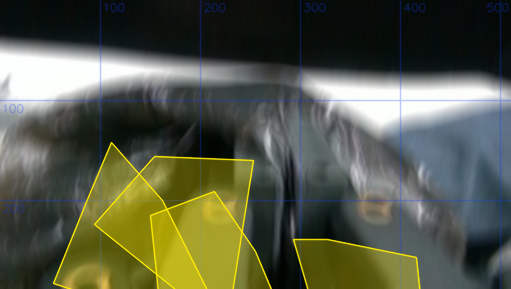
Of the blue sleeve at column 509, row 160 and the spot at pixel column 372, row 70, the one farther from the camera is the spot at pixel column 372, row 70.
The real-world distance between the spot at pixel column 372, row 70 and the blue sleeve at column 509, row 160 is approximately 41 inches.
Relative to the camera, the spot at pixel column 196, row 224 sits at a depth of 3 inches.
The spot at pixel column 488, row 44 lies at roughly 49 inches from the camera.
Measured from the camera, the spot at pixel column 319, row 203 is 3 inches away.
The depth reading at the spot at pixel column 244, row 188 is 3 inches.
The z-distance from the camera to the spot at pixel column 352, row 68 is 53 inches.
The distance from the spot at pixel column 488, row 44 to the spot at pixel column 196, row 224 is 56 inches.
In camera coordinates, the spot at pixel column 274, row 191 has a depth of 3 inches.
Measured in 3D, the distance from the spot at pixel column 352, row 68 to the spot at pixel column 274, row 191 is 52 inches.
